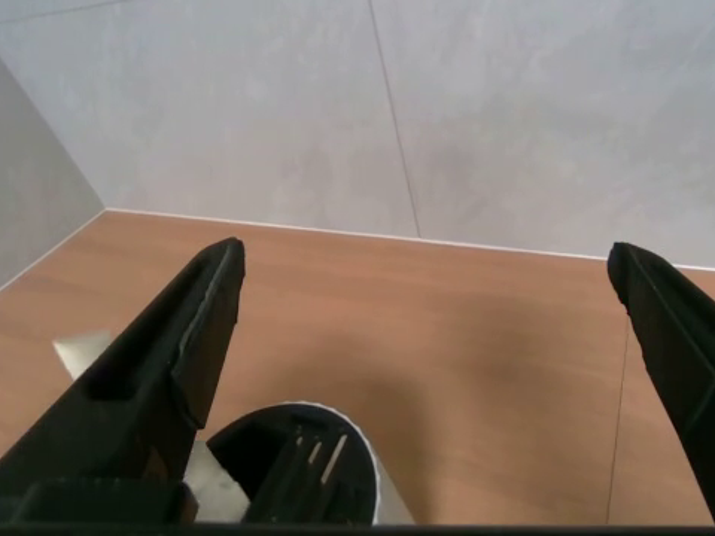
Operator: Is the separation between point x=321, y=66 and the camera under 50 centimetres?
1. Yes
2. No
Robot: 2
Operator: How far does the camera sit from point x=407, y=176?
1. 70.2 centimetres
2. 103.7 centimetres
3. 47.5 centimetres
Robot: 1
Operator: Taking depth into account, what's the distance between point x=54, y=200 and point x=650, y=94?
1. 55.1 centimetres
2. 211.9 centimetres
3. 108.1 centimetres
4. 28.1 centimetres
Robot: 3
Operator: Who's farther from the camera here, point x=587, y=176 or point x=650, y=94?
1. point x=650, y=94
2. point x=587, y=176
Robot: 2
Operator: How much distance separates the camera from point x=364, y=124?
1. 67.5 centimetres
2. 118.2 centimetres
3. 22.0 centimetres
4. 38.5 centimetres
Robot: 1
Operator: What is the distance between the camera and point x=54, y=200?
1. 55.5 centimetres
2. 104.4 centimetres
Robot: 2
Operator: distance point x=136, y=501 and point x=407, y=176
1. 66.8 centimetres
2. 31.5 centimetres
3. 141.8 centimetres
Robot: 1
